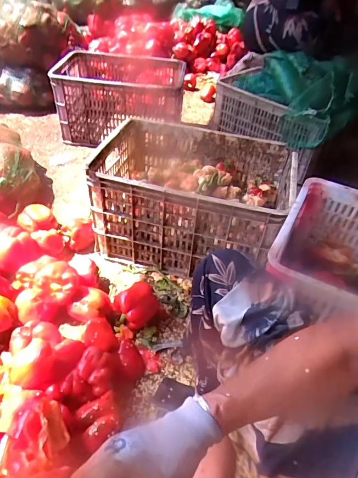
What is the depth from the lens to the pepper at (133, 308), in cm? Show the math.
Edges: (119, 320), (156, 296)
True size across the view ≈ 10.8 cm
Apparent size = √((156 - 119)² + (320 - 296)²) = 44 px
Focal length ≈ 340 px
Depth = focal length · true size / apparent size = 340 · 10.8 / 44 = 83.5 cm
